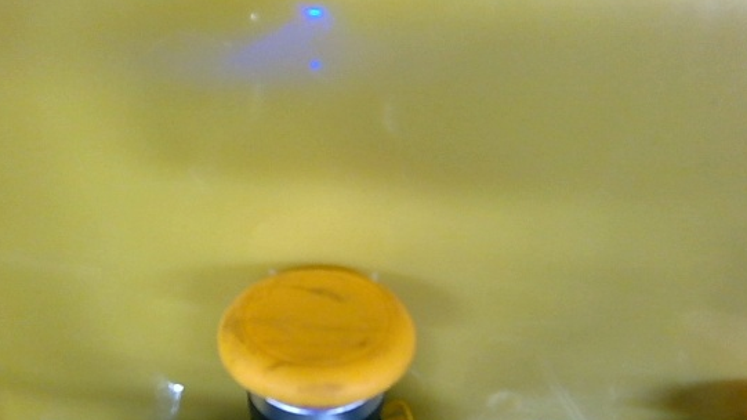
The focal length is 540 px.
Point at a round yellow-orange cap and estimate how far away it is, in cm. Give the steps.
Location: (312, 337)
Edges: (218, 337), (414, 337)
Span in pixels = 414 − 218 = 196 px
True span ≈ 3.9 cm
Distance = focal length × true span / span in pixels = 540 × 3.9 / 196 = 10.7 cm
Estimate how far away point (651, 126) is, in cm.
10.7
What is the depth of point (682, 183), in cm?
11.3
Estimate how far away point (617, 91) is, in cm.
10.3
